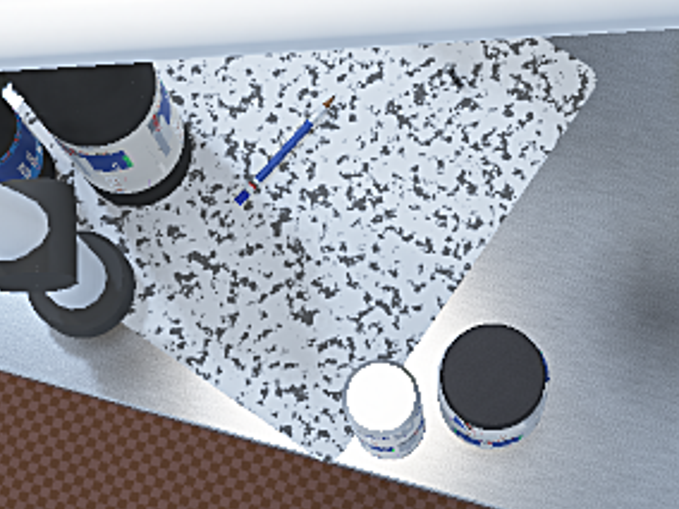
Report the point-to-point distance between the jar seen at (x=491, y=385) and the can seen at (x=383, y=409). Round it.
8 centimetres
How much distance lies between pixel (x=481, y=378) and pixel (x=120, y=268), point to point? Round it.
29 centimetres
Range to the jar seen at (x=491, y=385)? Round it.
114 centimetres
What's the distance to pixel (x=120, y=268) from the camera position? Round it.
125 centimetres
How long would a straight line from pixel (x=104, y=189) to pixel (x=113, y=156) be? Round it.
9 centimetres
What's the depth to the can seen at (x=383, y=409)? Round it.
111 centimetres
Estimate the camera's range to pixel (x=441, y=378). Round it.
115 centimetres
